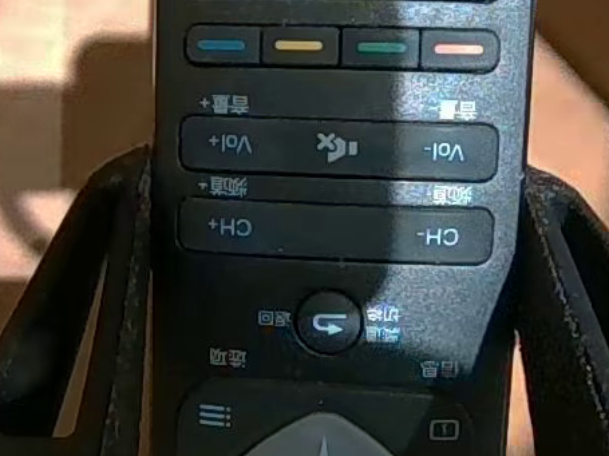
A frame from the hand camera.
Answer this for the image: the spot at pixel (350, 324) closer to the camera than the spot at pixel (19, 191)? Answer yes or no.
Yes.
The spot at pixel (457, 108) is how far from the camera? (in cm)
Around 8.6 centimetres.
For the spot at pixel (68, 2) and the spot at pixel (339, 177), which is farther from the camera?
The spot at pixel (68, 2).
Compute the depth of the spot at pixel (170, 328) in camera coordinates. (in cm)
Around 9.0 centimetres.
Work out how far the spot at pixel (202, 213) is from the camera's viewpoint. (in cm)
Around 9.0 centimetres.
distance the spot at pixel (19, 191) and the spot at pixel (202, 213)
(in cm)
Around 11.7 centimetres.
